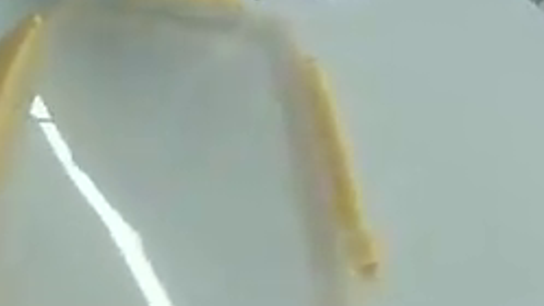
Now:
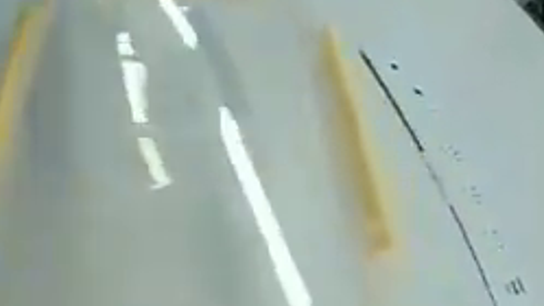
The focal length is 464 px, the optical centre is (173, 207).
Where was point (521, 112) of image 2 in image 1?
out of view
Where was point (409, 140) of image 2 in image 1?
out of view
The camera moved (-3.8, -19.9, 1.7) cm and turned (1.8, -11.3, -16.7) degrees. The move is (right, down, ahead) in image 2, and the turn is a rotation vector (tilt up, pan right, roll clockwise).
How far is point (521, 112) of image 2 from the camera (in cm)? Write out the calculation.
Match in image 1: out of view, so can't triangulate
Depth by eye ≈ 43.6 cm
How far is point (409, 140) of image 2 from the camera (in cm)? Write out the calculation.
Match in image 1: out of view, so can't triangulate
Depth by eye ≈ 35.1 cm
